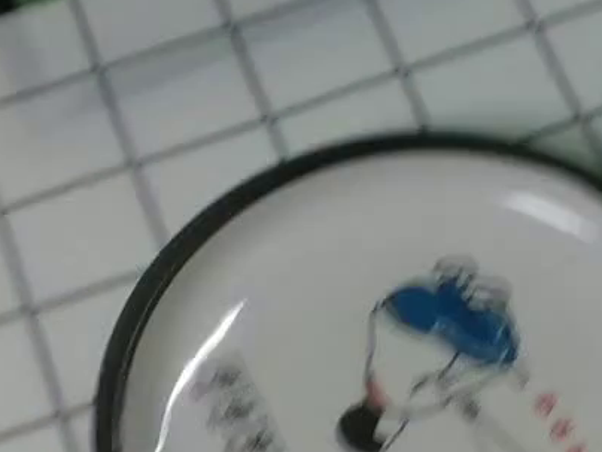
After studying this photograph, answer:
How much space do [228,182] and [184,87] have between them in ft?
0.133

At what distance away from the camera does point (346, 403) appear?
398mm

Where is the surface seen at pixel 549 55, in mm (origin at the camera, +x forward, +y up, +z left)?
(446, 56, -82)

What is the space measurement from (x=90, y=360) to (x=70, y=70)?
0.351ft

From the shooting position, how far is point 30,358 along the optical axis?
43.0cm

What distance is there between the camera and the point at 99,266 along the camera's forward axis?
0.441 m

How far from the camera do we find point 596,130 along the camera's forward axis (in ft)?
1.414

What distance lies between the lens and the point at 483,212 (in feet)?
1.359

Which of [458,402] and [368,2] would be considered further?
[368,2]

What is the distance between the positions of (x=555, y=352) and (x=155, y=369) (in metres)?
0.120

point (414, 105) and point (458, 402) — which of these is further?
point (414, 105)

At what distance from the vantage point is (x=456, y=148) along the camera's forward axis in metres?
0.413

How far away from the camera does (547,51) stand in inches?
17.60

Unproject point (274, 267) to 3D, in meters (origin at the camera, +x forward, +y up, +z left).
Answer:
(0.419, -0.013, 0.008)

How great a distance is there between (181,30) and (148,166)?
0.053 metres

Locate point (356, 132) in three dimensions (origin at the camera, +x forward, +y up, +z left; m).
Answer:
(0.446, 0.031, -0.018)

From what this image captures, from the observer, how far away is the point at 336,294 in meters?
0.414

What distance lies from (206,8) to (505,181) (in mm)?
130

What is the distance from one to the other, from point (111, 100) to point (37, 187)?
0.038 meters

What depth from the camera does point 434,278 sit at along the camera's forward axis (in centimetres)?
41.0
